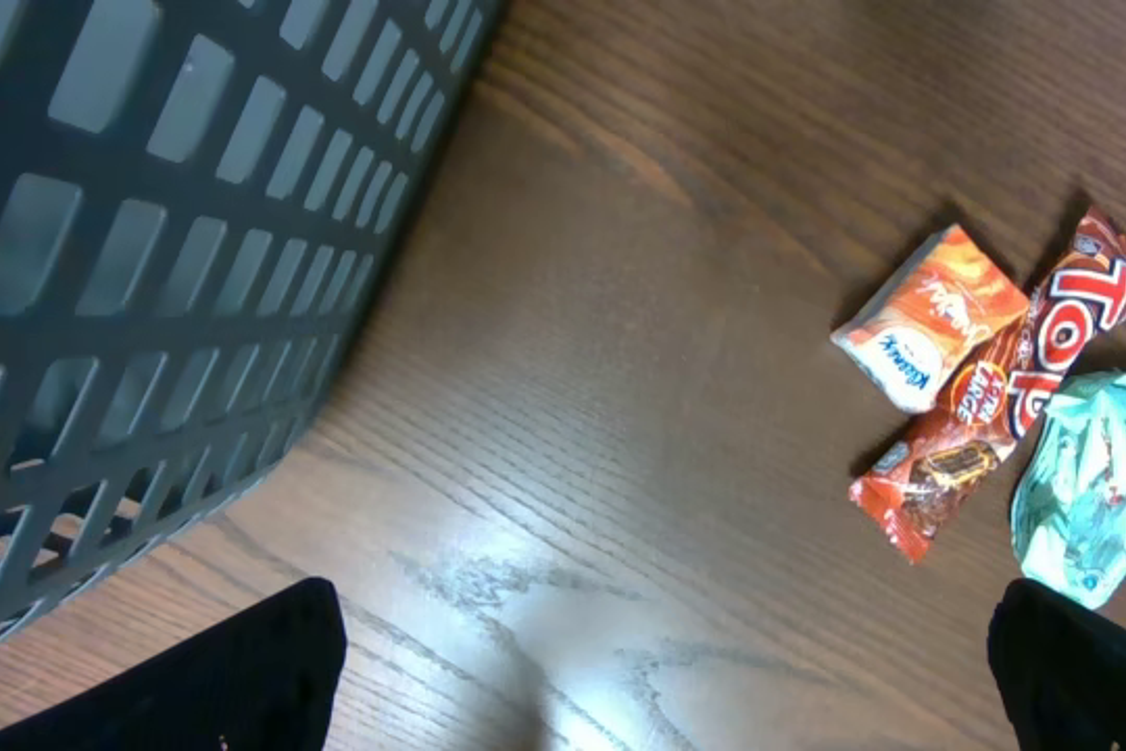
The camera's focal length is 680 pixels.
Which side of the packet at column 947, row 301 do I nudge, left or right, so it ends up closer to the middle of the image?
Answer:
Right
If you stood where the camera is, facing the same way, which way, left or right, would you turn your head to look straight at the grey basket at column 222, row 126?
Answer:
Left
